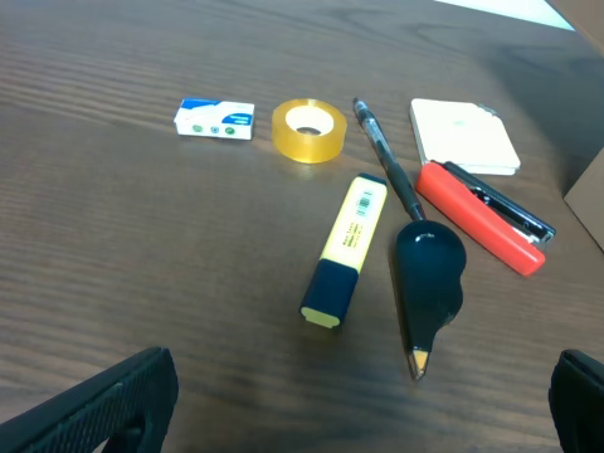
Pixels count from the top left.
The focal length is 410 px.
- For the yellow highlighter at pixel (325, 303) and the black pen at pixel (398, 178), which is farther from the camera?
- The black pen.
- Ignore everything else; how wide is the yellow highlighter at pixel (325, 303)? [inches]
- Approx. 0.9 inches.
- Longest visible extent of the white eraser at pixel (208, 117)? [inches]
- Approx. 2.1 inches.
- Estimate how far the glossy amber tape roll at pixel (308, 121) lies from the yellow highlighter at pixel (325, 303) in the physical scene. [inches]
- Approx. 6.1 inches.
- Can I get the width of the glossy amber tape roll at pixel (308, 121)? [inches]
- Approx. 2.1 inches.
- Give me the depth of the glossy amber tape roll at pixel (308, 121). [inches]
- Approx. 12.3 inches.
